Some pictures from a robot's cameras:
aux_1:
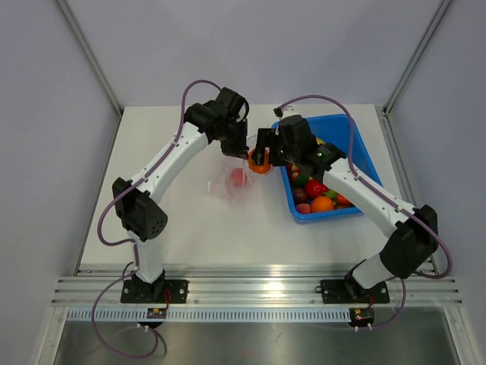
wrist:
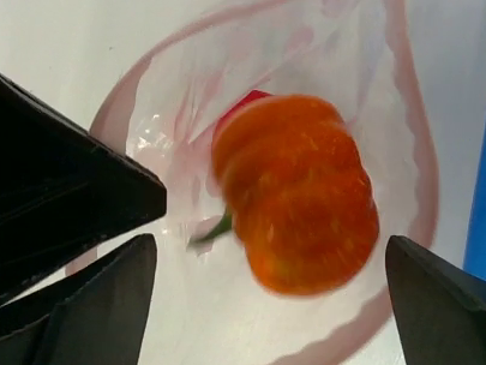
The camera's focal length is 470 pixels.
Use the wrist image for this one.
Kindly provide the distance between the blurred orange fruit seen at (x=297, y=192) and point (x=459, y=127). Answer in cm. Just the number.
21.3
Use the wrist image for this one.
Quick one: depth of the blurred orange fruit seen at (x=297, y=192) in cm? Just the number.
16.4
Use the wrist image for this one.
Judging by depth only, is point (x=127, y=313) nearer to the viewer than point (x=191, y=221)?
yes
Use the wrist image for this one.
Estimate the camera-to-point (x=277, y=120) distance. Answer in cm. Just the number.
17.8
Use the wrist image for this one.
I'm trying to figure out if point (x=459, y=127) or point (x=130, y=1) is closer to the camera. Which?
point (x=459, y=127)
